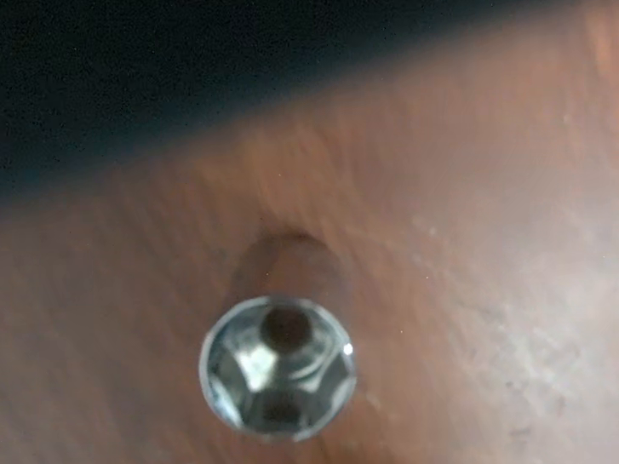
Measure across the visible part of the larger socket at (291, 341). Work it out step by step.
Physical size ≈ 1.7 cm
Endpoints: (225, 310), (356, 371)
Apparent size = sqrt((356 - 225)^2 + (371 - 310)^2) = 145 px
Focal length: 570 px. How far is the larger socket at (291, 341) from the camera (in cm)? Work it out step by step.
Depth = focal length * physical size / apparent size = 570 * 1.7 / 145 = 6.7 cm
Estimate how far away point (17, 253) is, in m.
0.079
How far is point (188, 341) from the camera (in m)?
0.084
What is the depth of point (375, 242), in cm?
8.2
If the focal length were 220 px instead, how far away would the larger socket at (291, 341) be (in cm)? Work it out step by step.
Depth = focal length * physical size / apparent size = 220 * 1.7 / 145 = 2.6 cm
